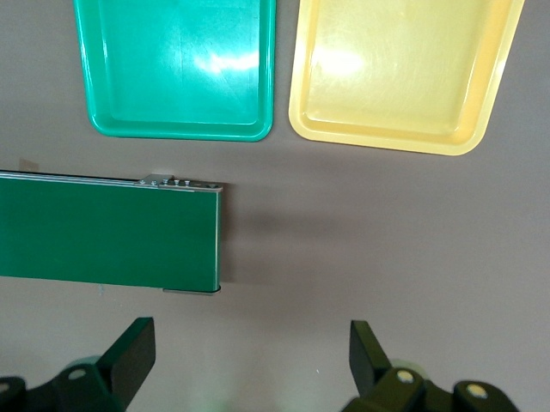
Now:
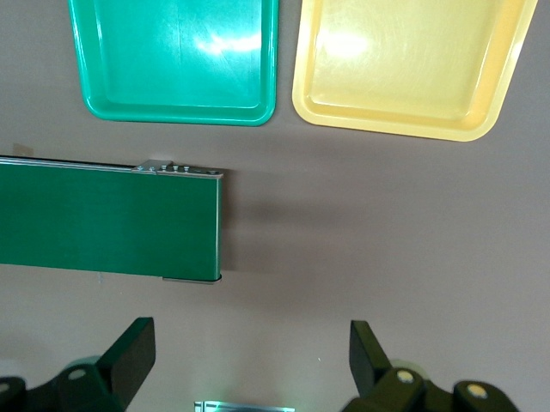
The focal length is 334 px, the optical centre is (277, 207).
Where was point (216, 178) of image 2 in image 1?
[216, 191]
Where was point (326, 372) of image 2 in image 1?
[324, 383]
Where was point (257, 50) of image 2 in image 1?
[255, 70]
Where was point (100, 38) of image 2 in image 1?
[106, 59]
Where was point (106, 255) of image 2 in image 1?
[108, 267]
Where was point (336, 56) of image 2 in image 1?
[330, 75]
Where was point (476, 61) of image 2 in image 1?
[463, 80]
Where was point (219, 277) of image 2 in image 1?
[218, 288]
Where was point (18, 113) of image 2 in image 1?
[25, 130]
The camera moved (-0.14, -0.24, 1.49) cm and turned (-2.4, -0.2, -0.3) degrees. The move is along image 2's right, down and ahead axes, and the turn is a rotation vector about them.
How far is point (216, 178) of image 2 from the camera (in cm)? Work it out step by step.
Same point in image 1: (216, 191)
Lens distortion: small
With the camera's turn undone = (216, 191) rotated by (2.4, 0.2, 0.3) degrees = (217, 177)
Shift in x = 217 - 216 = 1 px, too small to triangulate
Depth by eye ≈ 42.3 cm
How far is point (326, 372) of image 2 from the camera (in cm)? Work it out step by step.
Same point in image 1: (324, 383)
Lens distortion: small
With the camera's turn undone = (324, 383) rotated by (2.4, 0.2, 0.3) degrees = (323, 366)
Shift in y = 366 - 372 = -6 px, too small to triangulate
Depth by eye ≈ 61.4 cm
